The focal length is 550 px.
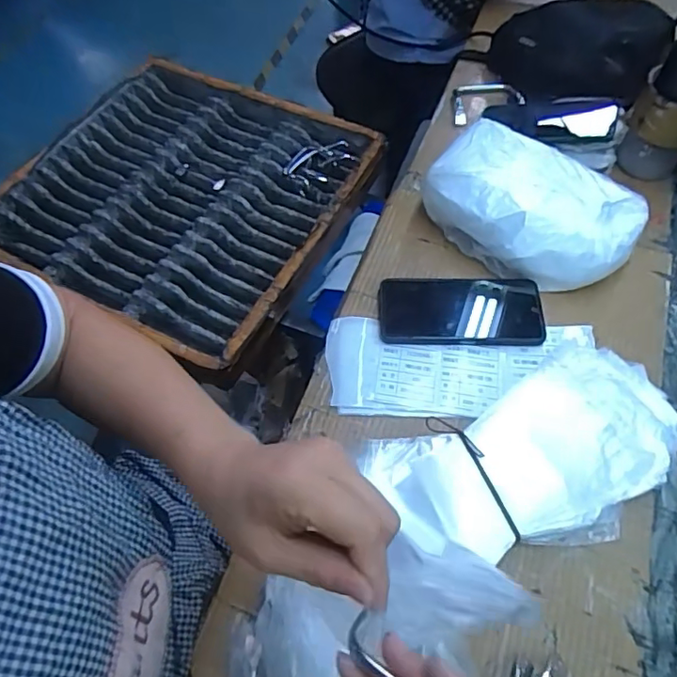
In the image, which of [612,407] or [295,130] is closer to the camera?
[612,407]

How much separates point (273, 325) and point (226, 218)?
0.20 metres

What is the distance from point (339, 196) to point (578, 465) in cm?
61.6

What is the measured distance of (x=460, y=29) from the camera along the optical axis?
0.95 m

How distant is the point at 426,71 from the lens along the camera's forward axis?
41.20 inches

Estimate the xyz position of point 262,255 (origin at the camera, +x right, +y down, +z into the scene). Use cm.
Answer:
(-12.6, -13.8, 90.8)

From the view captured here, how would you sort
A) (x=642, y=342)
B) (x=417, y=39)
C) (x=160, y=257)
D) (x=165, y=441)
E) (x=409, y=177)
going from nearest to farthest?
(x=165, y=441) → (x=642, y=342) → (x=409, y=177) → (x=160, y=257) → (x=417, y=39)

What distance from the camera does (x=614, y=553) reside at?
463 millimetres

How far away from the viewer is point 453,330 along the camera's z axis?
1.835ft

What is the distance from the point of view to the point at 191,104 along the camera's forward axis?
1.09 m

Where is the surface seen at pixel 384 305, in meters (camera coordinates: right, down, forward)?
(0.048, -0.036, 0.589)

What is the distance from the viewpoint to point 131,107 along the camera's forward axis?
1.06m

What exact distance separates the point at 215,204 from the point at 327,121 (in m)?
0.28

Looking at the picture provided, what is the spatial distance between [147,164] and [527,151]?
67.4cm

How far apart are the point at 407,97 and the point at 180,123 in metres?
0.45

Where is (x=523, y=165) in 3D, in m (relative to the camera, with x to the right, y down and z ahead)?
(0.197, -0.185, 0.594)

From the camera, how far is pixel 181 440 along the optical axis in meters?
0.33

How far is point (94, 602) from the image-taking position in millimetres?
278

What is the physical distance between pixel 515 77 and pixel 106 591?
797 mm

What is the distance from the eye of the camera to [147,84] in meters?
1.08

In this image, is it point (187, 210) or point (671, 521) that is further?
point (187, 210)

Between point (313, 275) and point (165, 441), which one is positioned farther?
point (313, 275)

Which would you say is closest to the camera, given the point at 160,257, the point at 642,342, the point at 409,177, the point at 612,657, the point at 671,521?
the point at 612,657
